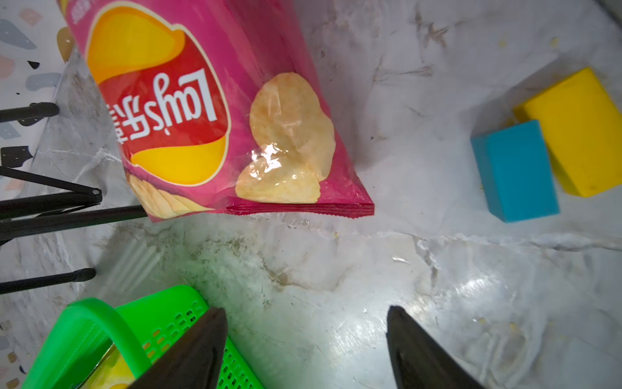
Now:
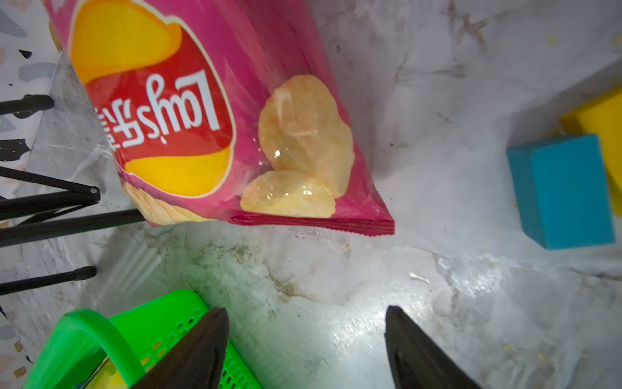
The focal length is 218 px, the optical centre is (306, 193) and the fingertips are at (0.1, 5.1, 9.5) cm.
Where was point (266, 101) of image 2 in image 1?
[256, 94]
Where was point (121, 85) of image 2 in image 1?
[132, 83]
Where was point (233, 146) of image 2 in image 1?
[228, 135]
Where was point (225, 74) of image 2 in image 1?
[221, 72]
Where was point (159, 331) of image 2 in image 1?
[158, 321]
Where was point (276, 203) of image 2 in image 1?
[267, 188]
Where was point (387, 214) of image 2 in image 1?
[367, 197]
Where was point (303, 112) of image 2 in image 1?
[288, 104]
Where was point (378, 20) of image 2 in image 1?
[356, 28]
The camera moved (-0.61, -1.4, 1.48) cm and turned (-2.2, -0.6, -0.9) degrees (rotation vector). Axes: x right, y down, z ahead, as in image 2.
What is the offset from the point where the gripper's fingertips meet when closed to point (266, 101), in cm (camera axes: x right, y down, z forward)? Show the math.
Same point in image 1: (256, 94)
Lens distortion: small, but non-square pixels can throw off triangulation
Depth ≈ 9.2 cm
Right of the camera ≈ -1.7 cm
Down from the camera ≈ -3.6 cm
From the fingertips = (right, down, depth) − fingertips = (-1.7, -3.6, 9.2) − (0.1, 5.1, 9.5) = (-1.8, -8.7, -0.3) cm
Is that point where the fingertips would close? no
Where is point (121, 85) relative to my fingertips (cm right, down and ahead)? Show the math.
Same point in image 1: (132, 83)
Lens distortion: small, but non-square pixels can throw off triangulation
Depth ≈ 10.0 cm
Right of the camera ≈ -8.4 cm
Down from the camera ≈ -4.6 cm
From the fingertips = (right, down, depth) − fingertips = (-8.4, -4.6, 10.0) − (0.1, 5.1, 9.5) = (-8.5, -9.7, 0.5) cm
Is that point where the fingertips would close? no
